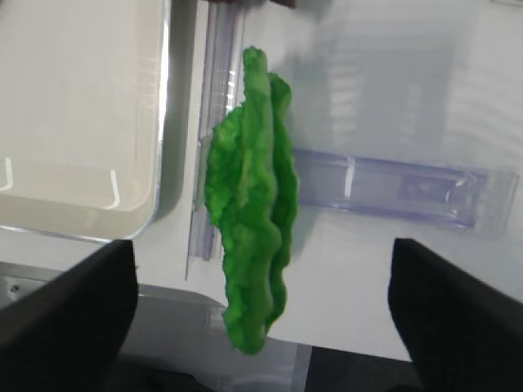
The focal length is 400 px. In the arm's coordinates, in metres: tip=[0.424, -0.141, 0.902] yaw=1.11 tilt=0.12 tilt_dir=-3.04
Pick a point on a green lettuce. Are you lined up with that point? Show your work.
Green lettuce: at (248, 236)
Spot straight below the gripper: (262, 265)
Offset right in the image ≈ -0.005 m
Offset up in the image ≈ 0.010 m
Image right, in the arm's axes = (cos(yaw), sin(yaw)) = (cos(1.11), sin(1.11)) = (0.445, 0.896)
Image up, in the arm's axes = (-sin(yaw), cos(yaw)) = (-0.896, 0.445)
Move = offset right * image right + offset up * image up = -0.005 * (0.445, 0.896) + 0.010 * (-0.896, 0.445) = (-0.011, 0.000) m
Goal = tip + move = (0.424, -0.141) + (-0.011, 0.000) = (0.413, -0.141) m
Distance to move = sqrt((-0.011)^2 + 0.000^2) = 0.011 m
Lined up (within 0.02 m)? 0.011 < 0.02, so yes
